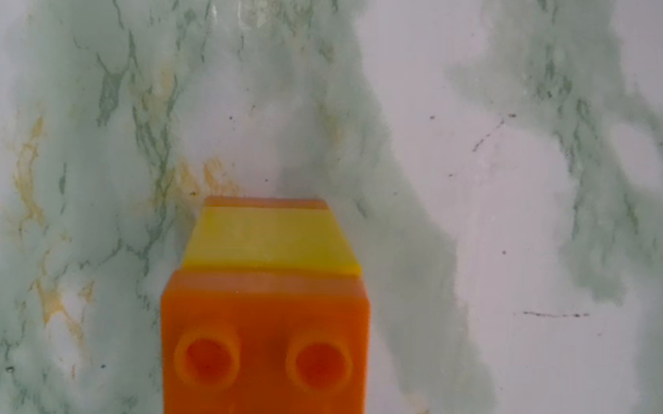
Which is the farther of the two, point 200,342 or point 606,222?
point 606,222

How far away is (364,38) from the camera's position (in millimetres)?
131

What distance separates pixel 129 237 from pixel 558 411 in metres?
0.13

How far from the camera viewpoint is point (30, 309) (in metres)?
0.13

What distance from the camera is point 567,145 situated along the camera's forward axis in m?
0.15

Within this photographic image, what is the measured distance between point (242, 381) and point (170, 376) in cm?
1.1

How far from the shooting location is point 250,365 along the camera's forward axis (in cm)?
8.0

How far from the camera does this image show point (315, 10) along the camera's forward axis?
0.420 ft

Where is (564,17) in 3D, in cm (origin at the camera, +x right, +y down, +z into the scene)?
(5.4, -4.3, 13.9)

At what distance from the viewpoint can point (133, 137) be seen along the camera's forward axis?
0.13m

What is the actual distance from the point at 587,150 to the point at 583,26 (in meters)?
0.03

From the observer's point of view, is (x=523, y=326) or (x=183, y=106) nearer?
(x=183, y=106)

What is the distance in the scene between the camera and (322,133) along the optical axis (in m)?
0.14

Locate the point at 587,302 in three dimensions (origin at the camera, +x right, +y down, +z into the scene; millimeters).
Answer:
(67, 24, 157)

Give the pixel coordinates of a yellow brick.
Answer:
[267, 241]

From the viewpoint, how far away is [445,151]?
141 millimetres

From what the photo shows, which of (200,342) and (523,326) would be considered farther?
(523,326)

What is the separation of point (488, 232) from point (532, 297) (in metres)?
0.02
